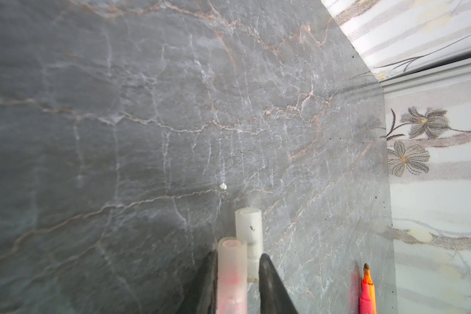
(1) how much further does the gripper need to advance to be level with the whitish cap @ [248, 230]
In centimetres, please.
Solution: 1.4 cm
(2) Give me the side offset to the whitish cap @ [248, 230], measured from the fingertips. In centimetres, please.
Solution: 0.8 cm right
